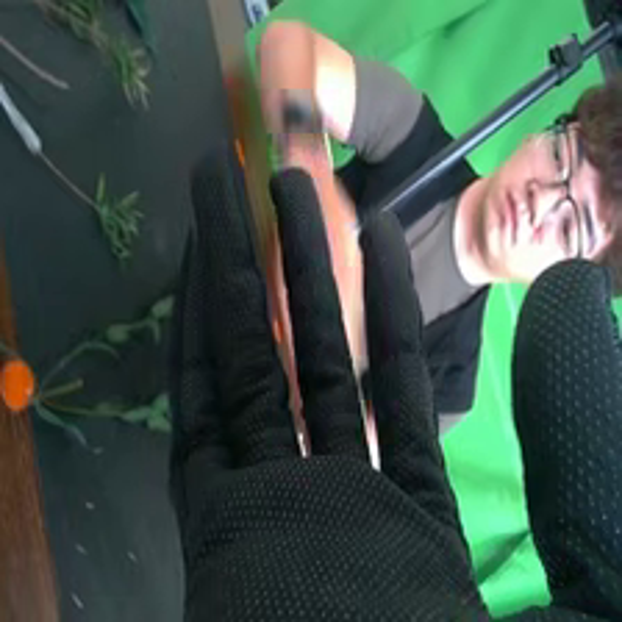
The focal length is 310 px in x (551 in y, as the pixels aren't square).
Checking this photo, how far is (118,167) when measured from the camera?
0.225 m

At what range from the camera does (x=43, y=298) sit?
0.159 meters

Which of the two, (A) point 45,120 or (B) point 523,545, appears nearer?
(A) point 45,120

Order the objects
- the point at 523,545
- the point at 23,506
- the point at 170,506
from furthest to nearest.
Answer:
the point at 523,545, the point at 170,506, the point at 23,506

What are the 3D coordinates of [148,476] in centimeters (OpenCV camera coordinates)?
(-10.2, 5.8, 19.3)

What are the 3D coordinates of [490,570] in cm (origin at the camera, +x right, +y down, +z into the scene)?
(71.2, 59.6, 125.8)

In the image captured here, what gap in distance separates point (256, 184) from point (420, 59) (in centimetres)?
101.8

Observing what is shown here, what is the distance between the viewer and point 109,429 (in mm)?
176

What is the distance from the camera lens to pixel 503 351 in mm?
1289

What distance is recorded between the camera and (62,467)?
150mm

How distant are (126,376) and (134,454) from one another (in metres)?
0.028

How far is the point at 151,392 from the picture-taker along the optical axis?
0.209m

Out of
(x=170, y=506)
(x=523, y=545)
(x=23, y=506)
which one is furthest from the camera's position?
(x=523, y=545)

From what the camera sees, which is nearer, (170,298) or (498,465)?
(170,298)

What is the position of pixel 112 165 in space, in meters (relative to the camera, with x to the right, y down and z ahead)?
(-0.143, -0.057, 0.220)

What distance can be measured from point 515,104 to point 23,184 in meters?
0.573

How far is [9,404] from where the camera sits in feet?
0.445

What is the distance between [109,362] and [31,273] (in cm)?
4.5

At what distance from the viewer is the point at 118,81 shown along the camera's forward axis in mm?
242

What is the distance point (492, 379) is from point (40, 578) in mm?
1453

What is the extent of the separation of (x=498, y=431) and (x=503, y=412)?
5.0 centimetres

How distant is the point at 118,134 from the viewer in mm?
231
